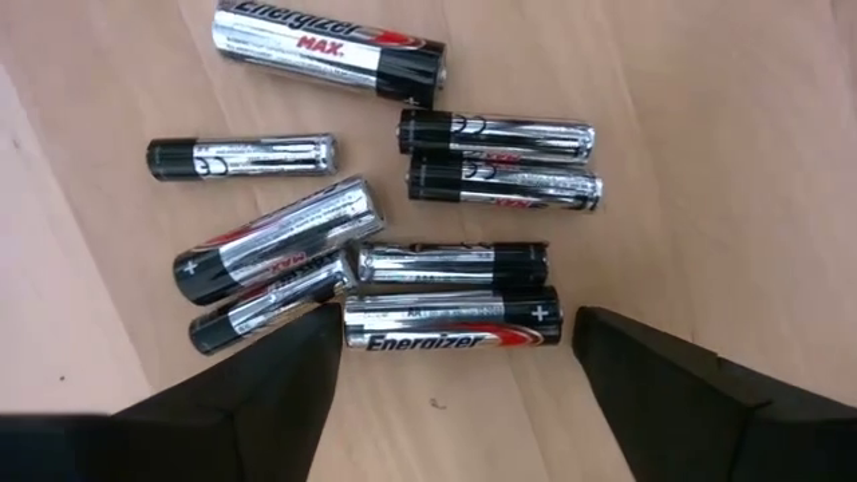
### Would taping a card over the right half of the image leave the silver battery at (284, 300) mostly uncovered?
yes

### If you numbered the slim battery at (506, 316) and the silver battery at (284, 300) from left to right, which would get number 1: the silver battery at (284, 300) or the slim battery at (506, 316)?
the silver battery

